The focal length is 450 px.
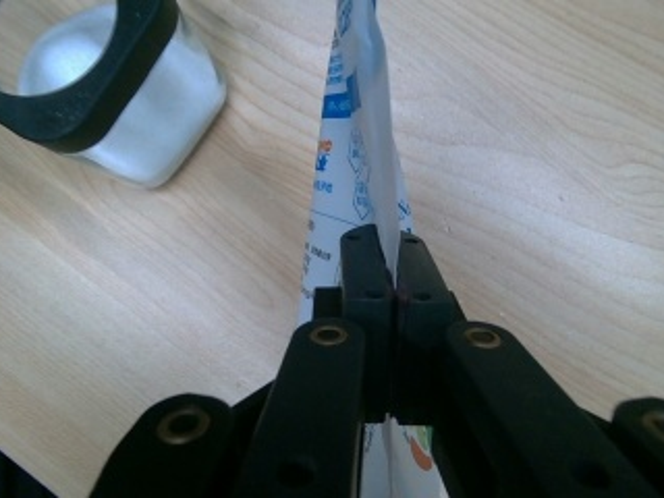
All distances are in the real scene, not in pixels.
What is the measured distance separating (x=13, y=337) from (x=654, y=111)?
336 millimetres

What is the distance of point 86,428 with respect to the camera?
221 mm

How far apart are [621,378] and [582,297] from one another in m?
0.041

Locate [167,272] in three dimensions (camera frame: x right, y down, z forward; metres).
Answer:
(-0.081, 0.012, 0.224)

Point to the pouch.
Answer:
[360, 156]

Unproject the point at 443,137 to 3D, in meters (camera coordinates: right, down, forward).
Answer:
(0.055, -0.055, 0.221)

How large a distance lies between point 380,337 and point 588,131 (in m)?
0.193

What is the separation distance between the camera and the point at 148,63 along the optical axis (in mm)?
157

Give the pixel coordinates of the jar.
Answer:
(81, 77)

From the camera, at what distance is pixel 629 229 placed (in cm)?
21.1

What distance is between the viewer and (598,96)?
217 mm

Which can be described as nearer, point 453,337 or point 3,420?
point 453,337

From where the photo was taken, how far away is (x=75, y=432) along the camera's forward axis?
0.221m

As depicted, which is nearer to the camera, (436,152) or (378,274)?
(378,274)

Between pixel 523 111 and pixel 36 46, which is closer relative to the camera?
pixel 36 46

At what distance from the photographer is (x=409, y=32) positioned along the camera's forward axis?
226 mm

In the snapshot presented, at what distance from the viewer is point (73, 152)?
0.160 metres

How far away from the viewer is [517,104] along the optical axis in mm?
220

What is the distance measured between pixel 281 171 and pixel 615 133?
164 mm
